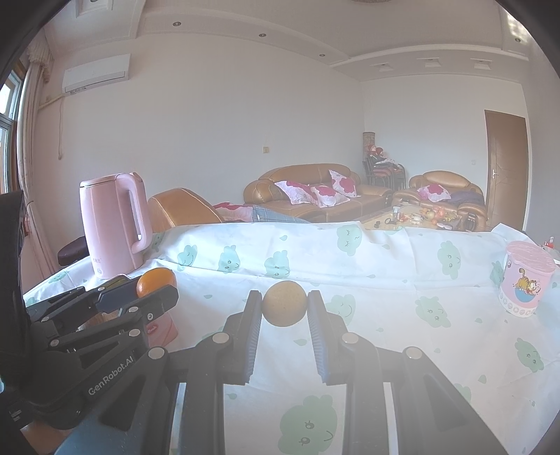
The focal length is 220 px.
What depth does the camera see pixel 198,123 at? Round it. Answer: 7 ft
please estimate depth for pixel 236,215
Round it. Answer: 5 ft
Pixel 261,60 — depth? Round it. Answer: 7 ft
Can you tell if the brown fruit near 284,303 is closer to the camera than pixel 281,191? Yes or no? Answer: yes
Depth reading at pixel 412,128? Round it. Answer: 10 ft
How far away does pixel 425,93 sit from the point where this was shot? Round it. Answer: 9 ft
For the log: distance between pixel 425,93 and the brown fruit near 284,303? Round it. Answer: 15 ft
